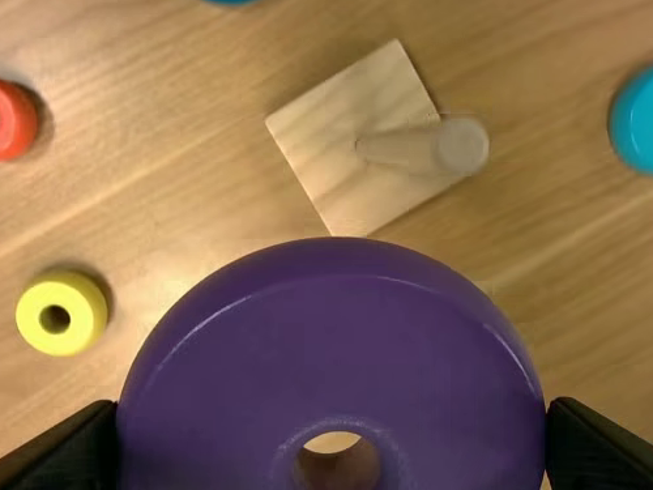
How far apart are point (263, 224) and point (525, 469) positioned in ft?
0.768

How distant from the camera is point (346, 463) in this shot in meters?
0.101

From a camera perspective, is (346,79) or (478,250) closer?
(346,79)

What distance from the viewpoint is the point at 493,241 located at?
0.314 m

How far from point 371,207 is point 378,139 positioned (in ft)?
0.163

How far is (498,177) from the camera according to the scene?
1.008 ft

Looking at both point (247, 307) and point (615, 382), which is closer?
point (247, 307)

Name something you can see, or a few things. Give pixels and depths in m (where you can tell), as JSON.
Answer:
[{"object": "purple ring", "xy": [214, 392]}, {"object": "peg", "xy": [462, 145], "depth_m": 0.148}]

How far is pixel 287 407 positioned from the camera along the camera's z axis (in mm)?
81

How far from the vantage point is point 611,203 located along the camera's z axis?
0.315m

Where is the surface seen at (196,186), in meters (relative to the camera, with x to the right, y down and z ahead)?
(-0.075, -0.034, 0.296)

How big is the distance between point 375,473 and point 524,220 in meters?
0.254

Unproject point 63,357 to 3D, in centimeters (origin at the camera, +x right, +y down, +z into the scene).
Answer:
(-16.0, 6.8, 30.9)

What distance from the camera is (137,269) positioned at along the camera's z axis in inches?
11.90

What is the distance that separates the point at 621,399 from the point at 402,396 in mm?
329

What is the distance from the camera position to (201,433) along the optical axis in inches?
3.17

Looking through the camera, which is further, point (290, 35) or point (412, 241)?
point (412, 241)

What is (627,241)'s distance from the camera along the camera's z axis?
0.320 metres
